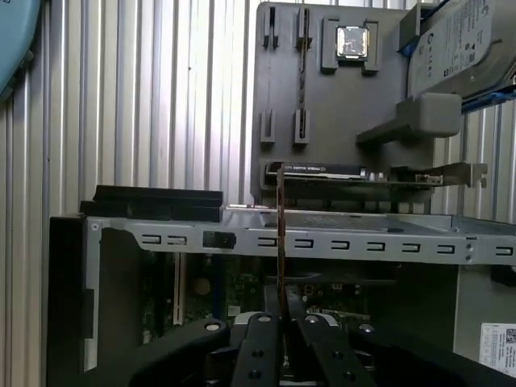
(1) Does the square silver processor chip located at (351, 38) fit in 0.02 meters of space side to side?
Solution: no
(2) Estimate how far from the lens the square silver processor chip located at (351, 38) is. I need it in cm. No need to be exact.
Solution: Its depth is about 34 centimeters.
